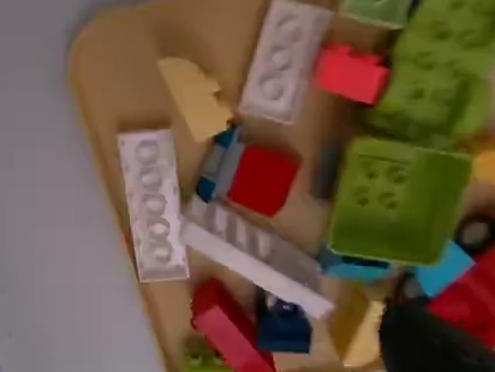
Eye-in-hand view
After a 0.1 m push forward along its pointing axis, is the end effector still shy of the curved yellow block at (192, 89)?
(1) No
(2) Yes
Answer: 2
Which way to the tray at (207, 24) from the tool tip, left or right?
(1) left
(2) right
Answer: 2
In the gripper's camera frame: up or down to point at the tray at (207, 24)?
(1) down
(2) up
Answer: 2
